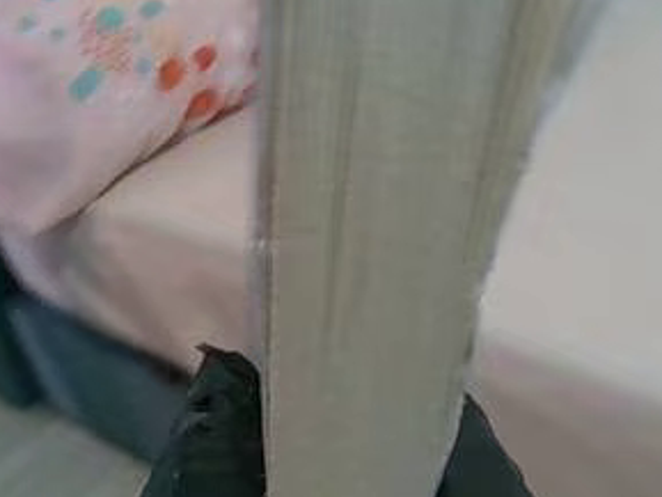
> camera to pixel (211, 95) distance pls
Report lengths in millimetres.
Close to 986 millimetres.
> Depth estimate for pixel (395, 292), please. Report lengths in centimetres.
It's roughly 6.4 centimetres from the lens.
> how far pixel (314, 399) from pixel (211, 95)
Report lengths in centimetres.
~94.5 centimetres
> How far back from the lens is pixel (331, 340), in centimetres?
Pixel (331, 340) sits about 6.5 centimetres away.
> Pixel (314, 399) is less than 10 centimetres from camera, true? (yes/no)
Yes
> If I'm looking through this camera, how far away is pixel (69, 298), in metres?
The camera is 1.008 metres from pixel (69, 298).
